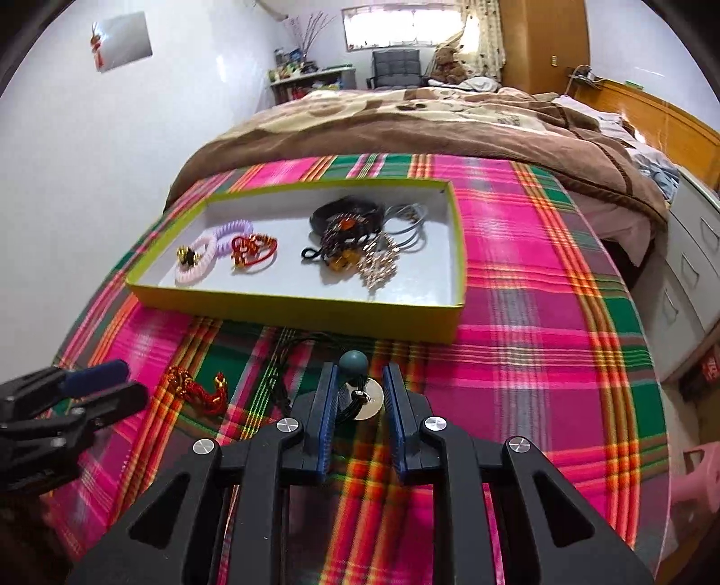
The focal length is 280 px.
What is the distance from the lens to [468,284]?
7.20 inches

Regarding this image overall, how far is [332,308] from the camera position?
0.482ft

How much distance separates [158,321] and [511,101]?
4.733 feet

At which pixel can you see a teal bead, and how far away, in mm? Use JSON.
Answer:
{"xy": [353, 362], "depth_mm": 123}

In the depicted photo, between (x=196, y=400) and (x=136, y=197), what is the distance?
1.59 metres

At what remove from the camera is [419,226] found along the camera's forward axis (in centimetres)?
23.0

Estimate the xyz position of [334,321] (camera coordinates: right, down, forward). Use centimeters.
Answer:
(-1.3, 1.1, 15.7)

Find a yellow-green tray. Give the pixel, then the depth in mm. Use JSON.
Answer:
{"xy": [288, 308], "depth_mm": 156}

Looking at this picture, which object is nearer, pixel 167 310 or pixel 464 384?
pixel 464 384

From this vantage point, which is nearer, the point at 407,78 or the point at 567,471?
the point at 567,471

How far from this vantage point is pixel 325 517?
0.10 metres

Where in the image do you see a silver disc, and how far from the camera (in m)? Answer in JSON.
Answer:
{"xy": [367, 396], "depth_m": 0.124}

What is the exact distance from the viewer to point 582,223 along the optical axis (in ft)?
0.71

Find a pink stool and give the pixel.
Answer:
(693, 477)

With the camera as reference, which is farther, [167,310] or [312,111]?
[312,111]

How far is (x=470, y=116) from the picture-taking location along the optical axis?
30.13 inches

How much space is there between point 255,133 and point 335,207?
2.427 feet

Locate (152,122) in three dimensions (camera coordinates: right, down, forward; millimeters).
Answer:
(-1192, -1039, 1005)

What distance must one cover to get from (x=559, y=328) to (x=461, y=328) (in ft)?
0.23

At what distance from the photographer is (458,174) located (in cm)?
30.0

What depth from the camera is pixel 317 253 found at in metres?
0.21
